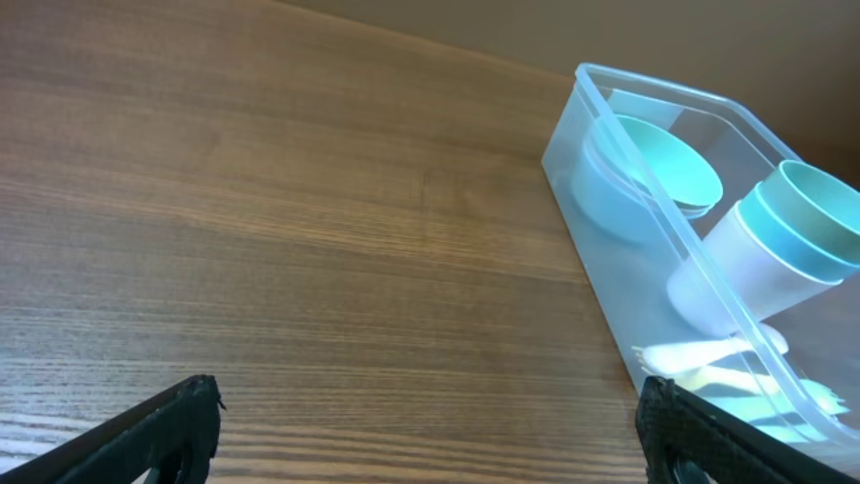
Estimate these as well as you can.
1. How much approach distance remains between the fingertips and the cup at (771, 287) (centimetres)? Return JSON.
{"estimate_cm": 17.1}
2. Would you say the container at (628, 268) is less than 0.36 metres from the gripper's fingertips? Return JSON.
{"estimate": true}
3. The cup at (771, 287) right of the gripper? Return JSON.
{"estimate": true}
